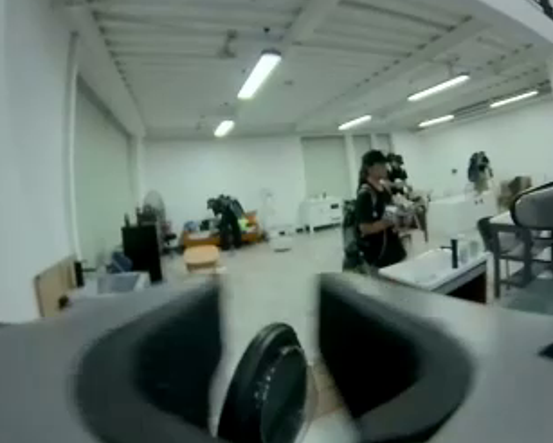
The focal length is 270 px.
- deeper of the surface at (217, 2) and the surface at (152, 69): surface at (152, 69)
- nearest to cam (the surface at (26, 36)|the surface at (206, 54)): surface at (26, 36)
- the surface at (233, 33) compared to the surface at (134, 171), nearer: surface at (233, 33)
- real distance the surface at (134, 171) to the surface at (238, 352) (m): 3.77
- point-to-point distance the surface at (233, 33)–the surface at (217, 2) (m): 0.52
- range to the surface at (238, 352) (m): 2.35
- 3D dist the surface at (206, 54) to the surface at (26, 36) (m): 2.01
